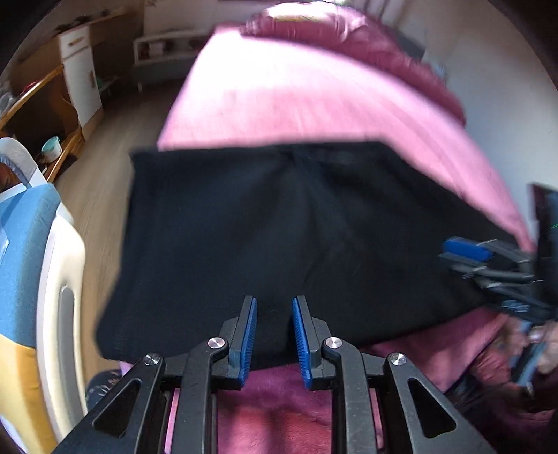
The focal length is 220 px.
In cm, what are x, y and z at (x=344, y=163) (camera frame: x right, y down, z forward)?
(8.2, -9.3, 22.8)

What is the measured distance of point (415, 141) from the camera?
1.155 ft

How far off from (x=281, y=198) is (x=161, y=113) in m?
1.206

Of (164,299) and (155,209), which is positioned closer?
(164,299)

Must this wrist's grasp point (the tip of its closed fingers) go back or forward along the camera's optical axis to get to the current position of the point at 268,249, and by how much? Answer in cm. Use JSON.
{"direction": "forward", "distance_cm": 3.6}

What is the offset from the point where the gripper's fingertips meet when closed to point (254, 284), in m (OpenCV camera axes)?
(-0.014, -0.006, 0.022)

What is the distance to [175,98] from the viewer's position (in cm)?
101.9

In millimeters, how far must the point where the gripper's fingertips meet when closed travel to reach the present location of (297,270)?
41

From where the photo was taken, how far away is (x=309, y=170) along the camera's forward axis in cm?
20.9

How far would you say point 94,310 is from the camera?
477mm

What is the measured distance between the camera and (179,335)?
0.126m

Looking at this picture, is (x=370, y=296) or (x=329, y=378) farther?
(x=370, y=296)

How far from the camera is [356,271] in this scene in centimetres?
17.6

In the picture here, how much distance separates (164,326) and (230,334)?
7.0cm

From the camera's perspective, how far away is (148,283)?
0.137m

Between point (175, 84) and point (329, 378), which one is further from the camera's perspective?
point (175, 84)

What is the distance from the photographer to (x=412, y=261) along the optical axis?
19.6 cm

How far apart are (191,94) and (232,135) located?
0.559 feet

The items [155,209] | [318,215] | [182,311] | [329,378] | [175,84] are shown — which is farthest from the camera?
[175,84]

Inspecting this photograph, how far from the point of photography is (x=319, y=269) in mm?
170

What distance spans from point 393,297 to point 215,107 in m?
0.344

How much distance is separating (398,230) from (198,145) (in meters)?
0.255

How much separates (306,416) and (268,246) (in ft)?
0.470

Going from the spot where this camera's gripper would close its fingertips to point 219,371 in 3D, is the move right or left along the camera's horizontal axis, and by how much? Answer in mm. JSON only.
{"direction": "left", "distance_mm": 20}

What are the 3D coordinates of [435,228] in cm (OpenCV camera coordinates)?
(21.4, -2.1, 22.8)

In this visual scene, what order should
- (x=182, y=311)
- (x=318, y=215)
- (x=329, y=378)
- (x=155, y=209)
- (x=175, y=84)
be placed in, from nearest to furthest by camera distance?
(x=329, y=378) < (x=182, y=311) < (x=155, y=209) < (x=318, y=215) < (x=175, y=84)

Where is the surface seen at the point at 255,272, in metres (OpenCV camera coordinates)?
(-0.014, 0.020, 0.157)
